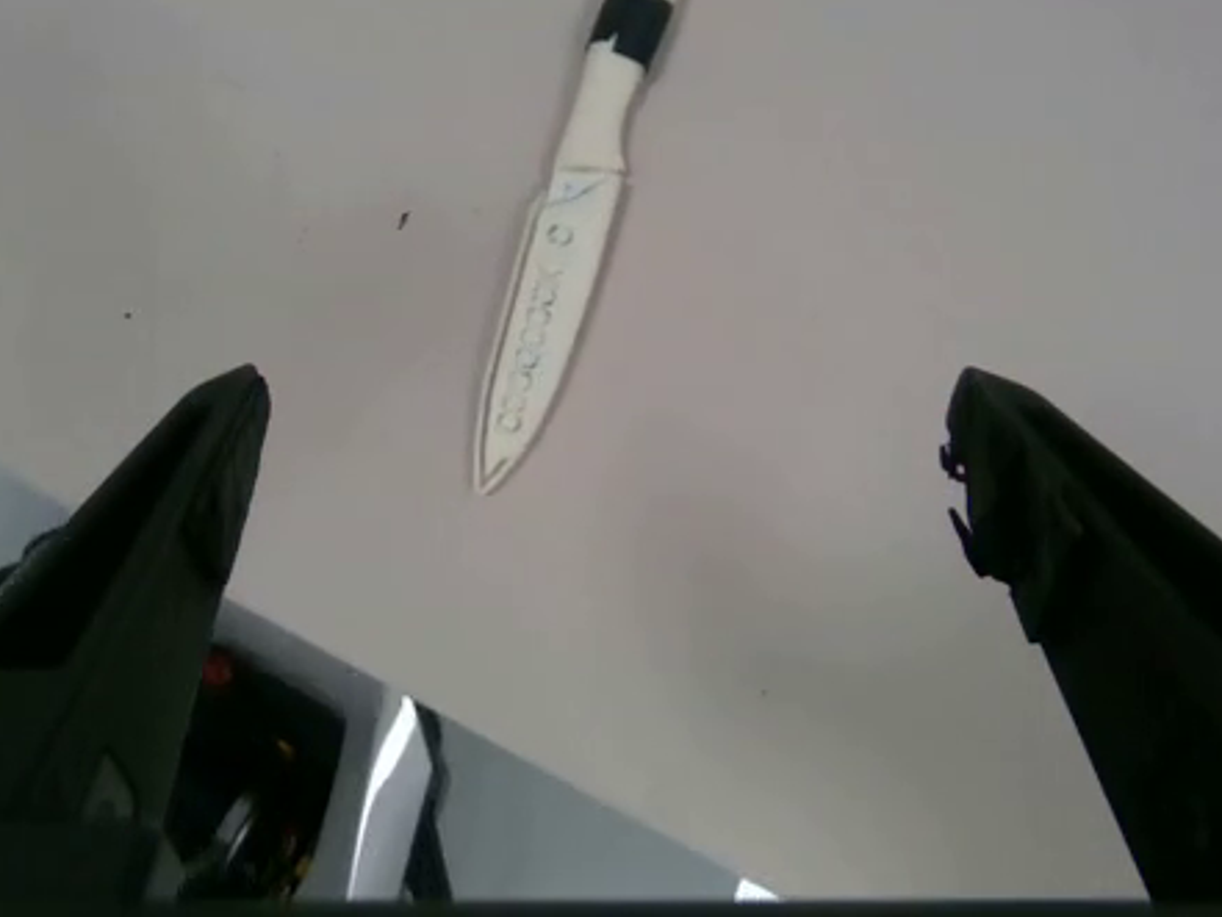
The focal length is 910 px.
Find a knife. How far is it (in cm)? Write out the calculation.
Location: (572, 225)
Edge pixels: (542, 194), (616, 216)
Apparent size = √((616 - 542)² + (216 - 194)²) = 77 px
Actual size ≈ 2.3 cm
Depth = focal length · actual size / apparent size = 910 · 2.3 / 77 = 27.2 cm
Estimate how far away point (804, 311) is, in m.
0.265
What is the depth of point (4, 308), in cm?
27.2
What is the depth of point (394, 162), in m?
0.273
